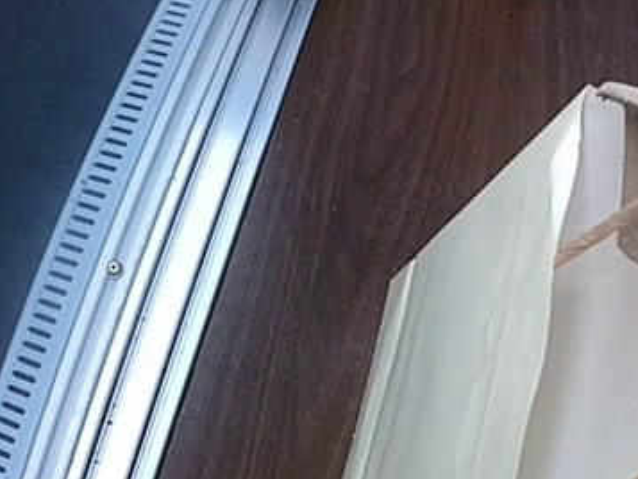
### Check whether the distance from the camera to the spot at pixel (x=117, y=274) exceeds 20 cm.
yes

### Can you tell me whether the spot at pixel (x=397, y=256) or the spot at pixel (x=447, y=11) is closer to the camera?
the spot at pixel (x=397, y=256)

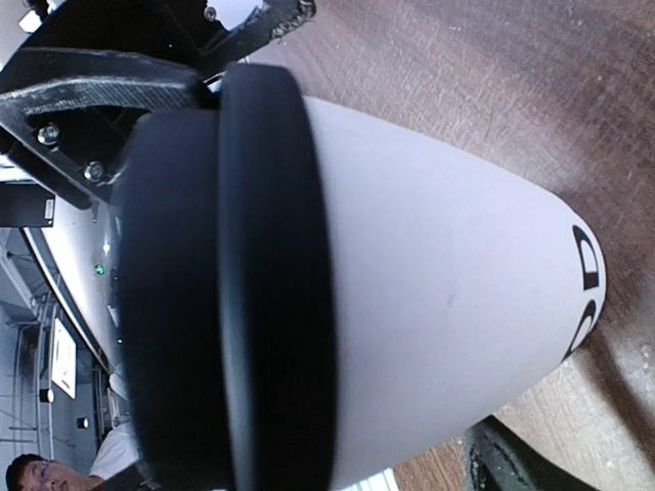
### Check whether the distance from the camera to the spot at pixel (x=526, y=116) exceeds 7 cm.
yes

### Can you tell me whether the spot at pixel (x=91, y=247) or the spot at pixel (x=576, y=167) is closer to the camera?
the spot at pixel (x=576, y=167)

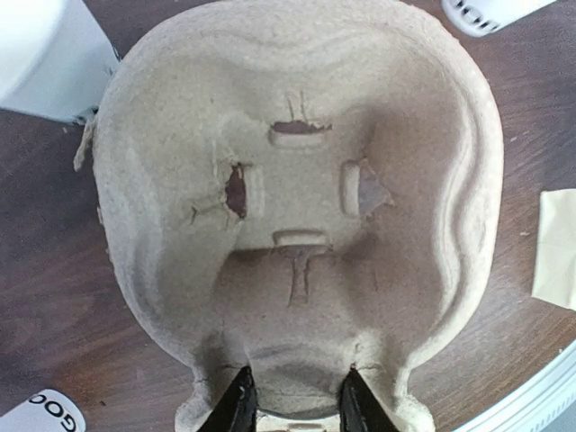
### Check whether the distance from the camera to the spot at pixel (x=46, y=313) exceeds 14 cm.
yes

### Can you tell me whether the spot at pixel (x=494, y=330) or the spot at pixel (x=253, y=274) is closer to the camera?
the spot at pixel (x=253, y=274)

